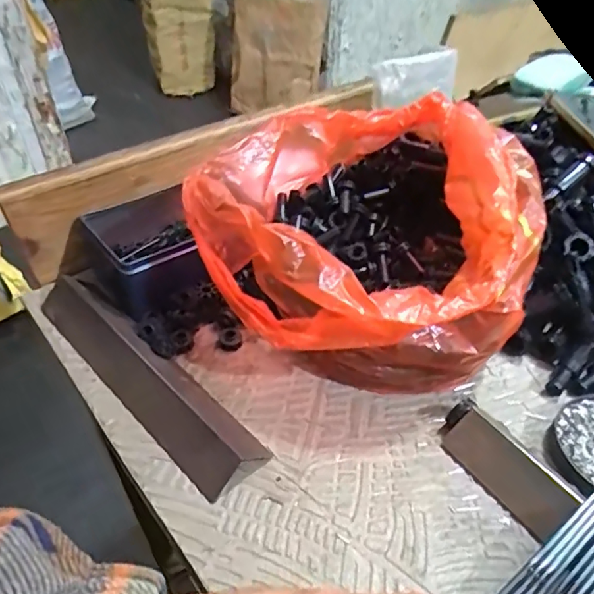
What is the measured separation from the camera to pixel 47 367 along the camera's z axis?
1.409m

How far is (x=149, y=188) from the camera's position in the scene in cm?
48.5

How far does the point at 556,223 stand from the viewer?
440mm

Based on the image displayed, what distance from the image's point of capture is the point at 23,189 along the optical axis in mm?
413

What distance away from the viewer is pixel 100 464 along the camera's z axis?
1304 millimetres

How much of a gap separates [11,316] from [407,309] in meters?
1.564

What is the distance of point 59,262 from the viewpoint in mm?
475

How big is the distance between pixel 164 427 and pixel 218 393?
0.051 metres

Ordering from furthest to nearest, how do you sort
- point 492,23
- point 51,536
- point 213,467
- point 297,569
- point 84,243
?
point 492,23, point 84,243, point 213,467, point 297,569, point 51,536

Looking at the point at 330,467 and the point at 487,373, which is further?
the point at 487,373

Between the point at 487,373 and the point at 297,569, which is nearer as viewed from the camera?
the point at 297,569

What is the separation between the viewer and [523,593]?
0.885 ft

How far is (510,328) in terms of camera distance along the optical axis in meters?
0.362

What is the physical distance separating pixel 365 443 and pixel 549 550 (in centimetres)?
12.5

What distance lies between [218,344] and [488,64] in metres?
0.622

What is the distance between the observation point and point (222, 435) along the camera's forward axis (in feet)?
1.098

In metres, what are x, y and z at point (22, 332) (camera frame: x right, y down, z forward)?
(-0.839, 0.108, 1.555)

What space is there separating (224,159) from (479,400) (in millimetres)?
271

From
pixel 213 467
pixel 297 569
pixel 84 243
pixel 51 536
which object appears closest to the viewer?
pixel 51 536

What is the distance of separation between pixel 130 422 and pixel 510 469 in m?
0.260

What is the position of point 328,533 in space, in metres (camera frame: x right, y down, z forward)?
(0.019, 0.144, 0.310)

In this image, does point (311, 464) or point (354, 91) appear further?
point (354, 91)

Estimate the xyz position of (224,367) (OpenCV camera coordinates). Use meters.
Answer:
(-0.058, 0.056, 0.404)
